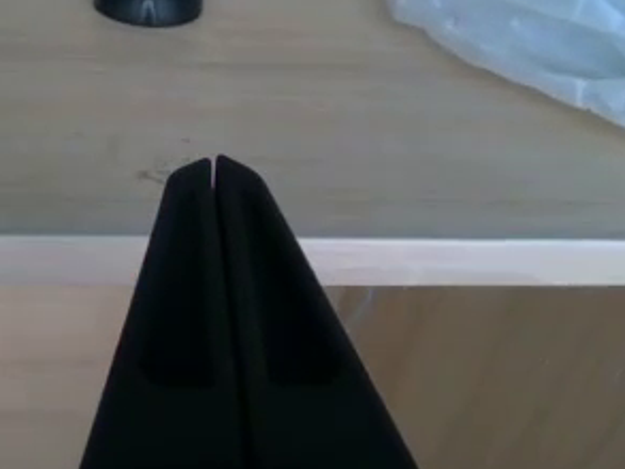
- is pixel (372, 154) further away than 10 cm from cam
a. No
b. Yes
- b
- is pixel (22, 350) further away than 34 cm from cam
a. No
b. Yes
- b
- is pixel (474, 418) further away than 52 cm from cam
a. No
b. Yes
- b
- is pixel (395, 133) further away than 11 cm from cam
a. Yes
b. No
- a
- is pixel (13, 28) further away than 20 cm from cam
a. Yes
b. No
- a
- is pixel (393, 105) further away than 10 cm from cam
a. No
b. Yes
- b
